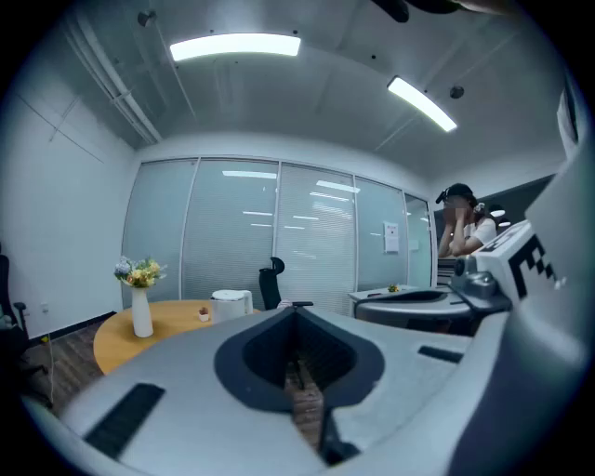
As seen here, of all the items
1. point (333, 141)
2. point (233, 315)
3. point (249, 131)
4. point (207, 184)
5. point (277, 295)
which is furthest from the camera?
point (333, 141)

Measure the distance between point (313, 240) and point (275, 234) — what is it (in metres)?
0.459

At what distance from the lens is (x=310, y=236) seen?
5.482ft

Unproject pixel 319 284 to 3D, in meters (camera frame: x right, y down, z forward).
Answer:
(0.273, 0.557, 1.613)

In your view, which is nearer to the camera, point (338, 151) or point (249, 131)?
point (249, 131)

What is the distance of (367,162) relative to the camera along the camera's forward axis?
6.679 ft

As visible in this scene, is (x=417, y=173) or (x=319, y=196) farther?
(x=417, y=173)

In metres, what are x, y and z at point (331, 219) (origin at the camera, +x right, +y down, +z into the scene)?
(0.448, -0.226, 1.755)

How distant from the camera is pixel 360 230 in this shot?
182.0 cm

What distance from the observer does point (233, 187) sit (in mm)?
1563

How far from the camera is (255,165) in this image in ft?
5.418

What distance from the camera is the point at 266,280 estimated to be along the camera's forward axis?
3.796 ft

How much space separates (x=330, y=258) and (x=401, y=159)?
2.614 metres

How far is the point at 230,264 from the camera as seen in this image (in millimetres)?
1452

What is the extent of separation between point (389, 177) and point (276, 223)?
83.57 inches

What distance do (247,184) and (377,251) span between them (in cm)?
197.2

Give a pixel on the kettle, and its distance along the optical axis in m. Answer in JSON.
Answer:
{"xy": [231, 304], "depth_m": 0.469}

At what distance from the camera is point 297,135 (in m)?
1.826
